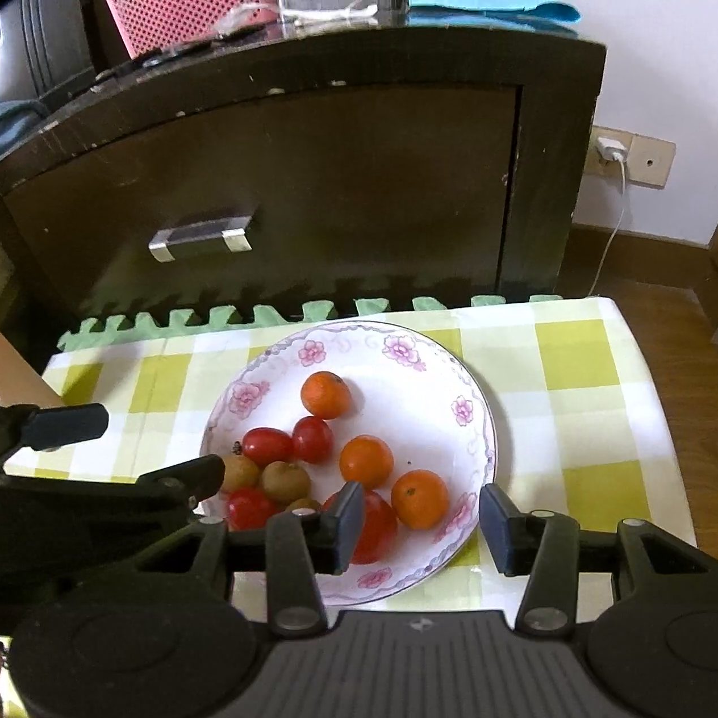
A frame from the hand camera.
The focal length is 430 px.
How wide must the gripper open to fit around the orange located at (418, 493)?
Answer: 0.031 metres
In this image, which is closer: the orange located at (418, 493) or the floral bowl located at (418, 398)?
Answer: the orange
